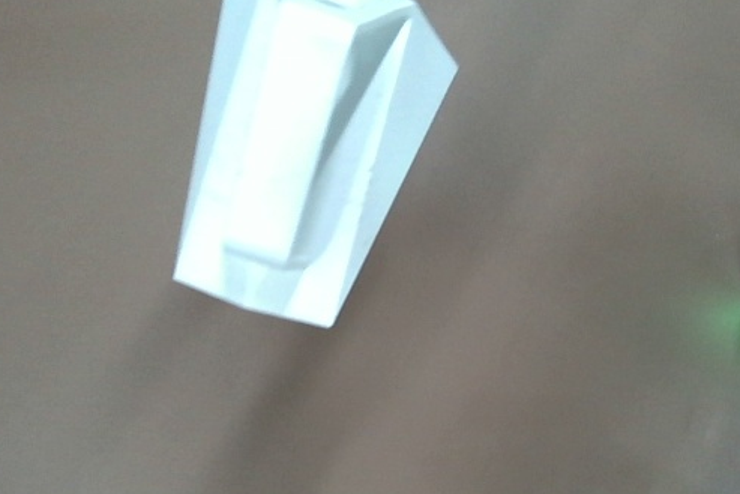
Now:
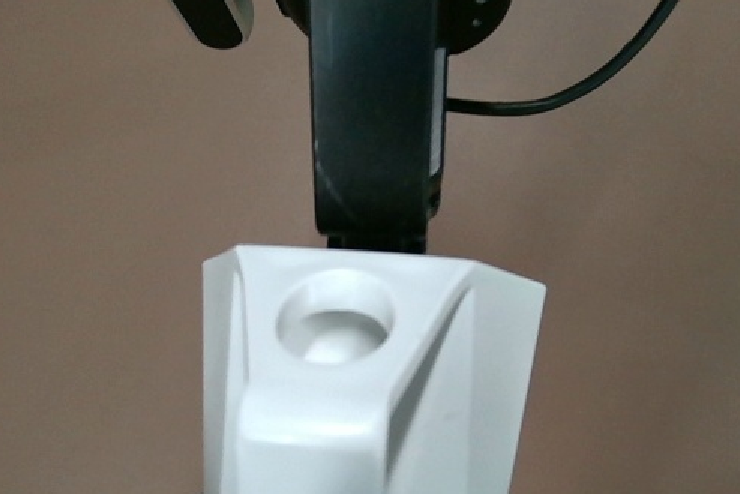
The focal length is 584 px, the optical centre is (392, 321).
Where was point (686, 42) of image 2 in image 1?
[627, 84]
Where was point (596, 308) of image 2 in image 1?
[526, 302]
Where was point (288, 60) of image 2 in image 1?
hidden
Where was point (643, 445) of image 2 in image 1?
[551, 426]
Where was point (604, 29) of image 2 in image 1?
[560, 60]
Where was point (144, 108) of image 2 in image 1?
[132, 56]
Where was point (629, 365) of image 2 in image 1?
[548, 355]
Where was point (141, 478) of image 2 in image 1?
[85, 406]
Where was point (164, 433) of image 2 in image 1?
[113, 366]
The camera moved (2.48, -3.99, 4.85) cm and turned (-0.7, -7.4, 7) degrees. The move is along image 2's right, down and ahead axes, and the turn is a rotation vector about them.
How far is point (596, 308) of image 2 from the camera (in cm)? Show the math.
Same point in image 1: (526, 302)
Lens distortion: small
Corrected for the turn = (526, 302) rotated by (0.7, 7.4, -7) degrees = (604, 272)
Disparity in y = 272 - 308 = -36 px
Pixels from centre = 272 - 321 = -49 px
Depth = (focal length × move down - pixels from centre × move ahead) / disparity = (584 × (-3.99) - (-49) × 4.85) / (-36) = (-2330.16 - (-237.65)) / (-36) = -2092.51 / (-36) = 58.1 cm
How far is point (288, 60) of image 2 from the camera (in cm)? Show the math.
Same point in image 1: hidden, so can't triangulate
Depth ≈ 59.2 cm
